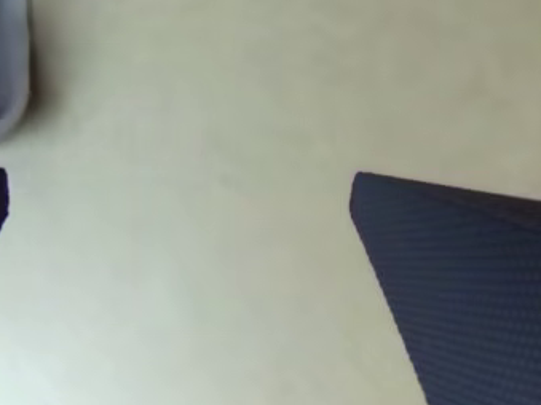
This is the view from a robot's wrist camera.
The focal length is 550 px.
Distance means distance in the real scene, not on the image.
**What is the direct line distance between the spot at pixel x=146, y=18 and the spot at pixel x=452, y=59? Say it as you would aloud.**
five inches

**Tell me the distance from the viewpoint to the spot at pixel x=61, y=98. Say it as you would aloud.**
ten inches

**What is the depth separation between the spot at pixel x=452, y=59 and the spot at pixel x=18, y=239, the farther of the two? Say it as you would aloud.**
four inches

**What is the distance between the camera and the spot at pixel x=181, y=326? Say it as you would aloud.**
nine inches

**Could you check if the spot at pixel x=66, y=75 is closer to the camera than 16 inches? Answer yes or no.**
yes

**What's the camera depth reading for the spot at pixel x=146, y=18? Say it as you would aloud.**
nine inches

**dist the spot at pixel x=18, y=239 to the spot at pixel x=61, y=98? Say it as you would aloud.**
three inches

